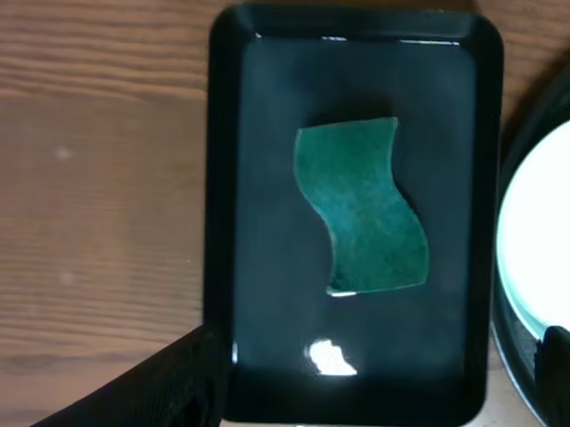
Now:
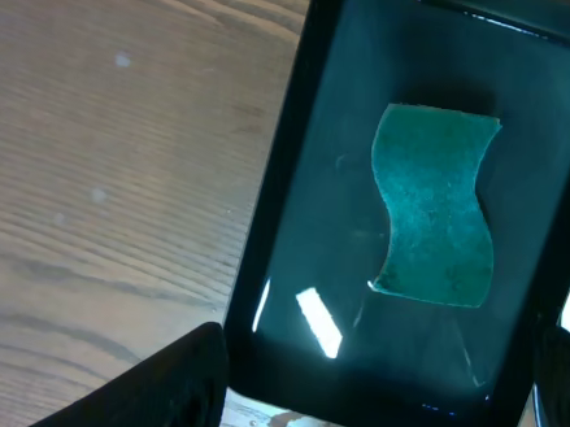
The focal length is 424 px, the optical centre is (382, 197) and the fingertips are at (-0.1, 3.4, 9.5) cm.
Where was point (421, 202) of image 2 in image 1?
[348, 205]
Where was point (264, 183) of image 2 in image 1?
[206, 225]
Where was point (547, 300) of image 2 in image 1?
[483, 260]
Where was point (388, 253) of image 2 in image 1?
[333, 258]
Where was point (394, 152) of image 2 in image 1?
[313, 169]
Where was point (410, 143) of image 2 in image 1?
[324, 157]
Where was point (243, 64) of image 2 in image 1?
[169, 129]
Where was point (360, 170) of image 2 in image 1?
[292, 193]
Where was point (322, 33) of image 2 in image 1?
[229, 85]
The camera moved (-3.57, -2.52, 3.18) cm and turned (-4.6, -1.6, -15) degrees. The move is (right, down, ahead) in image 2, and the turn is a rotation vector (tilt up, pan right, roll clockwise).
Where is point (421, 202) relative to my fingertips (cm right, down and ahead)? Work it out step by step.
Match in image 1: (348, 205)
Lens distortion: small
Without the rotation = (348, 205) rotated by (4.6, 1.6, 15) degrees = (363, 164)
Parallax in x = 363 − 421 = -58 px
Pixels from centre = 363 − 382 = -19 px
Depth = (focal length × move right − pixels from centre × move ahead) / parallax = (424 × (-3.57) − (-19) × 3.18) / (-58) = (-1513.68 − (-60.42)) / (-58) = -1453.26 / (-58) = 25.1 cm
Right of the camera = (x − centre x) × depth / focal length = (421 − 382) × 25.1 / 424 = 2.3 cm
Down from the camera = (y − centre y) × depth / focal length = (202 − 197) × 25.1 / 424 = 0.3 cm
Offset = (right, down, depth) − fingertips = (2.3, 0.3, 25.1) − (-0.1, 3.4, 9.5) = (2.4, -3.1, 15.6) cm
Would the fingertips close on that exact spot? no
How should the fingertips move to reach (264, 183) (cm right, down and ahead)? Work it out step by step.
Match in image 1: (206, 225)
Lens distortion: small
Without the rotation = (206, 225) rotated by (4.6, 1.6, 15) degrees = (222, 147)
Parallax in x = 222 − 264 = -42 px
Pixels from centre = 222 − 382 = -160 px
Depth = (focal length × move right − pixels from centre × move ahead) / parallax = (424 × (-3.57) − (-160) × 3.18) / (-42) = (-1513.68 − (-508.8)) / (-42) = -1004.88 / (-42) = 23.9 cm
Right of the camera = (x − centre x) × depth / focal length = (264 − 382) × 23.9 / 424 = -6.7 cm
Down from the camera = (y − centre y) × depth / focal length = (183 − 197) × 23.9 / 424 = -0.8 cm
Offset = (right, down, depth) − fingertips = (-6.7, -0.8, 23.9) − (-0.1, 3.4, 9.5) = (-6.6, -4.2, 14.4) cm
Would the fingertips close on that exact spot? no
